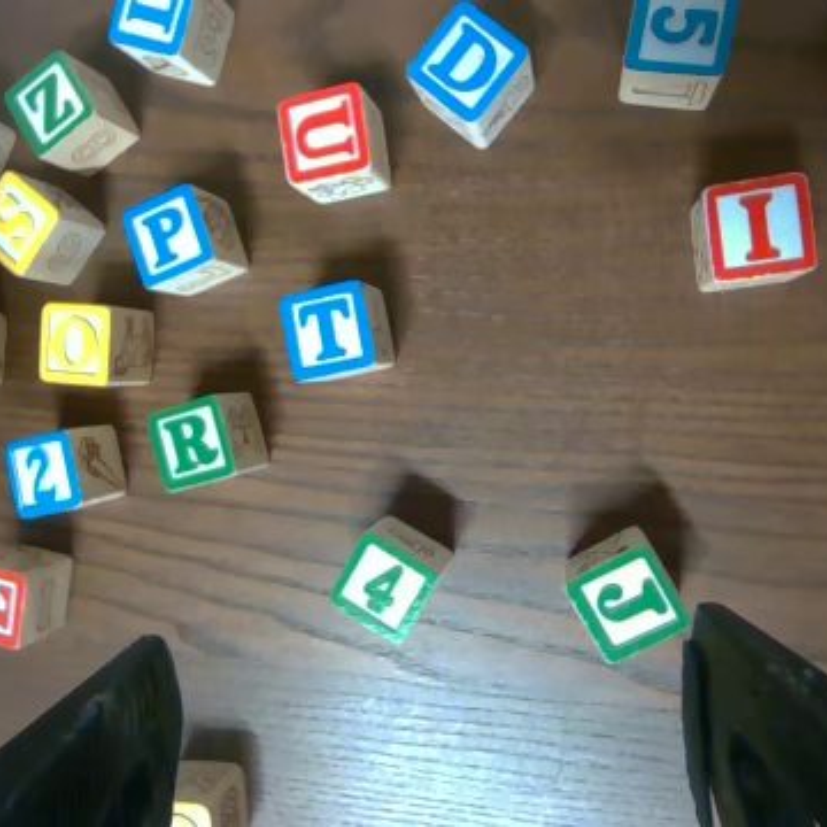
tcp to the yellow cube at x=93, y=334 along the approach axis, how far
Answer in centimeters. The gripper's remaining advance to be level with the yellow cube at x=93, y=334 is 19.1 centimeters.
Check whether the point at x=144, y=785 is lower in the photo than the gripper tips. Yes.
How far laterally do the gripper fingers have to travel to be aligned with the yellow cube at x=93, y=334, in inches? The lateral offset of the yellow cube at x=93, y=334 from the gripper fingertips is 4.7 inches to the left.
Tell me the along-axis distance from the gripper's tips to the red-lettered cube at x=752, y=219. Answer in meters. In the gripper's forward direction, the gap from the tips to the red-lettered cube at x=752, y=219 measures 0.157 meters.
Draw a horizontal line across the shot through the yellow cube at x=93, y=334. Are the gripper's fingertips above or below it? The gripper's fingertips appear below the yellow cube at x=93, y=334 in the shot.
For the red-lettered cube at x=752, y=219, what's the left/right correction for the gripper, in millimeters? Measured left/right from the fingertips, the red-lettered cube at x=752, y=219 sits 102 millimeters to the right.
